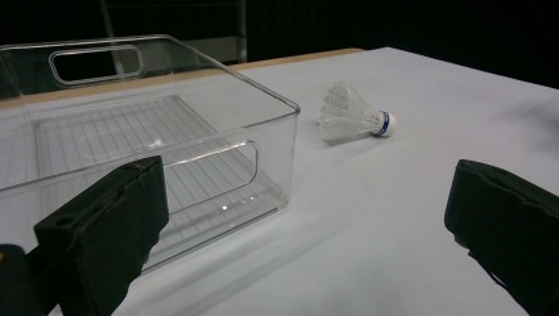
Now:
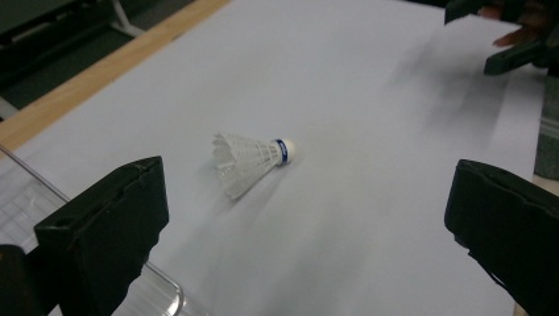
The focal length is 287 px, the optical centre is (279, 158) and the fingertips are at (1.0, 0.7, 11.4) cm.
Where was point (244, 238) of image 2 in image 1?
[332, 168]
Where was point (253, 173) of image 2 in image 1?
[352, 130]
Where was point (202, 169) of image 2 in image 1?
[306, 122]
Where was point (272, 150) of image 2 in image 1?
[376, 117]
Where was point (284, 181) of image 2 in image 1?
[378, 146]
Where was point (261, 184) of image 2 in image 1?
[356, 143]
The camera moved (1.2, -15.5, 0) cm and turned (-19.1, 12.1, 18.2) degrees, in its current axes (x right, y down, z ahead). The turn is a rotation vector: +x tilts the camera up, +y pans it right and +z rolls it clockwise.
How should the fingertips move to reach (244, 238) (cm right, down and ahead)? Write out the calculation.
In image 1: (332, 168)
Lens distortion: small
Corrected for the turn = (332, 168) rotated by (19.1, -12.1, -18.2) degrees = (257, 63)
Parallax in y = 63 - 238 = -175 px
Pixels from centre = 63 - 158 = -95 px
Depth = (focal length · move down - pixels from centre · move ahead) / parallax = (287 · (-15.5) - (-95) · 0) / (-175) = (-4448.5 - 0) / (-175) = -4448.5 / (-175) = 25.4 cm
Right of the camera = (x - centre x) · depth / focal length = (244 - 279) · 25.4 / 287 = -3.1 cm
Down from the camera = (y - centre y) · depth / focal length = (238 - 158) · 25.4 / 287 = 7.1 cm
From the fingertips = (right, down, depth) - fingertips = (-3.1, 7.1, 25.4) - (1.0, 0.7, 11.4) = (-4.1, 6.4, 14.0) cm
Between the fingers? no
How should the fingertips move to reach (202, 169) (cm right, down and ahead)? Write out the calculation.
In image 1: (306, 122)
Lens distortion: small
Corrected for the turn = (306, 122) rotated by (19.1, -12.1, -18.2) degrees = (215, 20)
Parallax in y = 20 - 169 = -149 px
Pixels from centre = 20 - 158 = -138 px
Depth = (focal length · move down - pixels from centre · move ahead) / parallax = (287 · (-15.5) - (-138) · 0) / (-149) = (-4448.5 - 0) / (-149) = -4448.5 / (-149) = 29.9 cm
Right of the camera = (x - centre x) · depth / focal length = (202 - 279) · 29.9 / 287 = -8.0 cm
Down from the camera = (y - centre y) · depth / focal length = (169 - 158) · 29.9 / 287 = 1.1 cm
From the fingertips = (right, down, depth) - fingertips = (-8.0, 1.1, 29.9) - (1.0, 0.7, 11.4) = (-9.0, 0.4, 18.5) cm
Between the fingers? no
